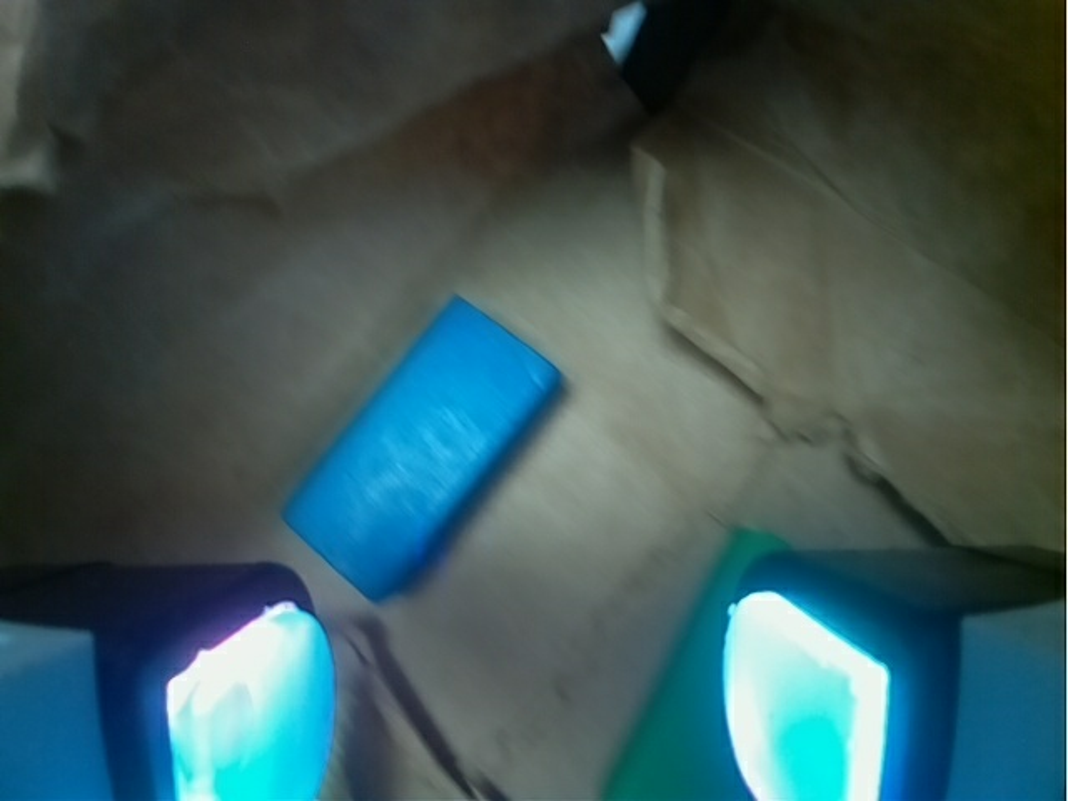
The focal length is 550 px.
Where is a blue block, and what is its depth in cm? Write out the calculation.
Position in the image: (376, 508)
Edges: (332, 566), (511, 335)
Span in the image = √((511 − 332)² + (566 − 335)²) = 292 px
Real span ≈ 6.0 cm
Distance from the camera = focal length × real span / span in the image = 550 × 6.0 / 292 = 11.3 cm
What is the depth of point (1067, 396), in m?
0.11
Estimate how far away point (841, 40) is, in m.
0.11
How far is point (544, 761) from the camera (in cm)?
11.0
